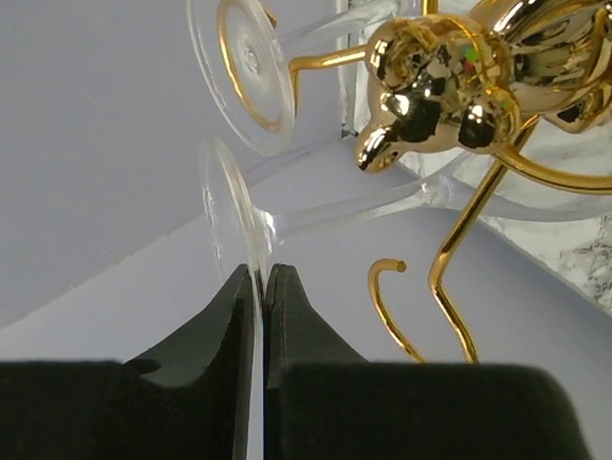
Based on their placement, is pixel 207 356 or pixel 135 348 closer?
pixel 207 356

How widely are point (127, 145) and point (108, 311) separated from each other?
0.192 metres

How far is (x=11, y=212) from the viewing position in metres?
0.474

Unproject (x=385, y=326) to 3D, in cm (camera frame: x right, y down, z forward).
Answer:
(8.5, 10.3, 52.3)

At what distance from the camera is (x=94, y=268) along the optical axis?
582mm

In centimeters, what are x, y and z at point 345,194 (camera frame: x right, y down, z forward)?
(5.4, -4.8, 66.0)

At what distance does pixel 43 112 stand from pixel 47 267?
0.621ft

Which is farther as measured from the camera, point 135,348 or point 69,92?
point 135,348

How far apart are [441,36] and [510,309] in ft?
1.683

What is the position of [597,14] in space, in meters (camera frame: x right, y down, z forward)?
(0.046, -0.034, 0.076)

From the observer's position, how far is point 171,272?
585 mm

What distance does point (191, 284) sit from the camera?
57.1 centimetres

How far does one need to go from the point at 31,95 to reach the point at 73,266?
0.711 ft

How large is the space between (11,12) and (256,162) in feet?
1.125

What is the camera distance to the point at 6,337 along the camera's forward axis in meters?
0.535

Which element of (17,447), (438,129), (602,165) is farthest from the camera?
(602,165)

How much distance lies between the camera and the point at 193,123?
0.556 meters

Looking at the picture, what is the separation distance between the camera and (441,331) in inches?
20.36

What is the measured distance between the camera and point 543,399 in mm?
33

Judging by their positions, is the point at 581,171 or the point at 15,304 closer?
the point at 581,171

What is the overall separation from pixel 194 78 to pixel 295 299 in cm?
46.4

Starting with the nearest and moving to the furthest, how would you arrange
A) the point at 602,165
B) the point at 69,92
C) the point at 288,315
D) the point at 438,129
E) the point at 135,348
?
1. the point at 438,129
2. the point at 288,315
3. the point at 602,165
4. the point at 69,92
5. the point at 135,348

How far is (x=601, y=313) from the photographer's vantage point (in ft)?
1.650
